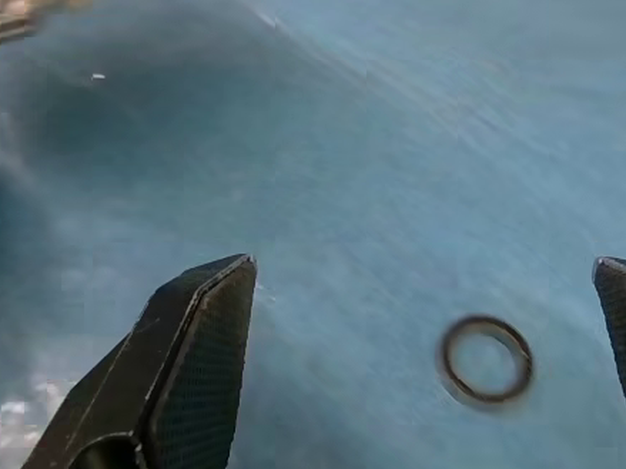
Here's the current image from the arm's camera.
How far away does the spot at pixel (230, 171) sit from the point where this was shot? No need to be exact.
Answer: 0.15m
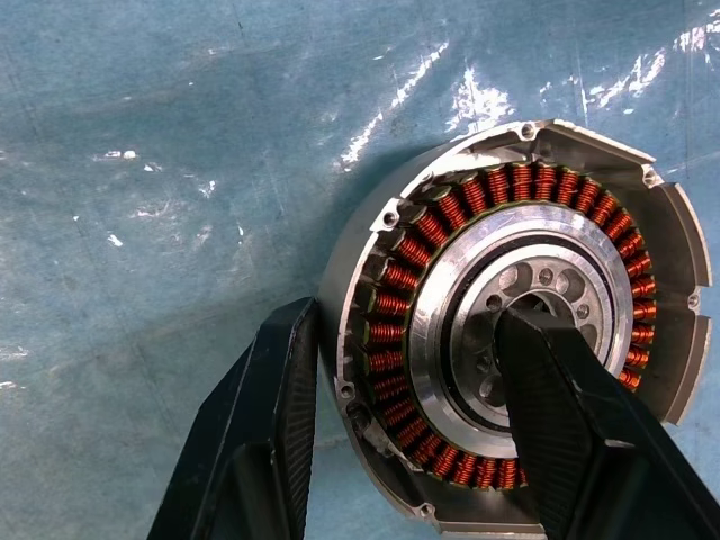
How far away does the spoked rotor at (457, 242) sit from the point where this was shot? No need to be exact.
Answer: 0.09m
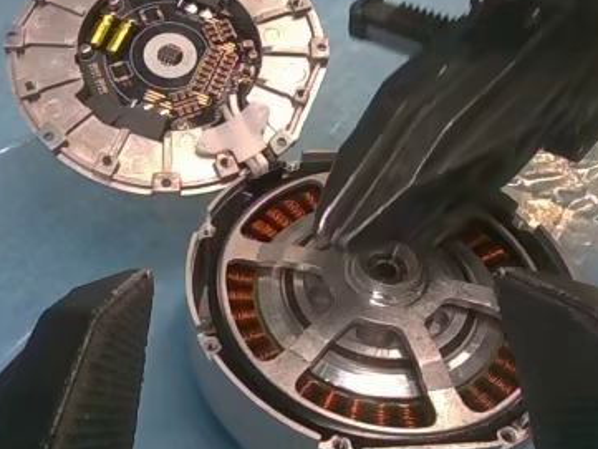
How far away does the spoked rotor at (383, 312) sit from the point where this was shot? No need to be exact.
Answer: 0.16m
